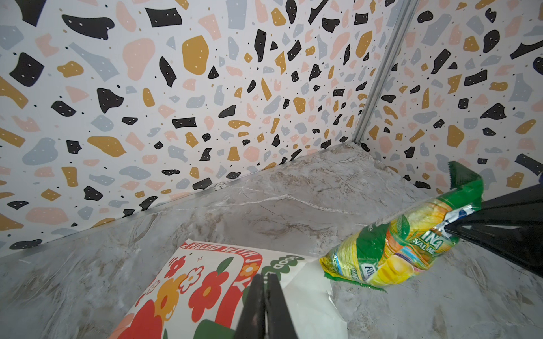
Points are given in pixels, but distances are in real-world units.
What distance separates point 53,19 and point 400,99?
2.823 feet

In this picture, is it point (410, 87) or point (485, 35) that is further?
point (410, 87)

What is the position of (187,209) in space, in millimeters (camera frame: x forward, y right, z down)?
(519, -219, 78)

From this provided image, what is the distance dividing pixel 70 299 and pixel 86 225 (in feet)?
0.569

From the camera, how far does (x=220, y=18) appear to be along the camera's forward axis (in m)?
0.369

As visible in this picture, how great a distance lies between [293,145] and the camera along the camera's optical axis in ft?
2.238

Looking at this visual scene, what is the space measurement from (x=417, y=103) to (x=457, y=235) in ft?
1.992

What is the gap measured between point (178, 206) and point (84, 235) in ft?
0.712

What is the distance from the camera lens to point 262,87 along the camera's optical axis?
497 millimetres

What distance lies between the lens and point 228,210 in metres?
0.525

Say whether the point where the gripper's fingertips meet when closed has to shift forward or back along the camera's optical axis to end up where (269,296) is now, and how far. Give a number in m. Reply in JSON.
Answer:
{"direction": "back", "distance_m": 0.017}

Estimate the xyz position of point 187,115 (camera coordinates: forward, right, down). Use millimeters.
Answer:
(444, -187, -140)

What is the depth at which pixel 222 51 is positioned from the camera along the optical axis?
0.404m

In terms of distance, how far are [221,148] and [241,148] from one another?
0.066 meters

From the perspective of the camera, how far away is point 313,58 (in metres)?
0.521

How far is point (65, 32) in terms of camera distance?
0.285 metres

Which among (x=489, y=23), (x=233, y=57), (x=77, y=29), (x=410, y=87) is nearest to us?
(x=77, y=29)

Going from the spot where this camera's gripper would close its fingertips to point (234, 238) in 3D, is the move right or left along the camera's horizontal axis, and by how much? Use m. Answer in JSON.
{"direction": "left", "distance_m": 0.082}

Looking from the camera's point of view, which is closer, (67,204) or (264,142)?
(67,204)

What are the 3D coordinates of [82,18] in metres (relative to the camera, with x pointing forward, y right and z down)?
(0.285, -0.279, -0.226)

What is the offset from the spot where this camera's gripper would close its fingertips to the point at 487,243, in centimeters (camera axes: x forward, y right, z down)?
(7.9, 20.2, 0.4)

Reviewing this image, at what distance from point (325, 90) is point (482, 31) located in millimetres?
378

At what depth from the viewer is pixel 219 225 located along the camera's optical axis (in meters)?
0.490

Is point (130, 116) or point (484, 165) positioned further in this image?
point (484, 165)

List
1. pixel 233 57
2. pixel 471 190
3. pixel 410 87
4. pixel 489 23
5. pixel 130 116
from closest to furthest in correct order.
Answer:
pixel 471 190, pixel 130 116, pixel 233 57, pixel 489 23, pixel 410 87

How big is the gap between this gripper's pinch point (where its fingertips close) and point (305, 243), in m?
0.395

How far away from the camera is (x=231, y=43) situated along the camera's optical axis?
1.323 ft
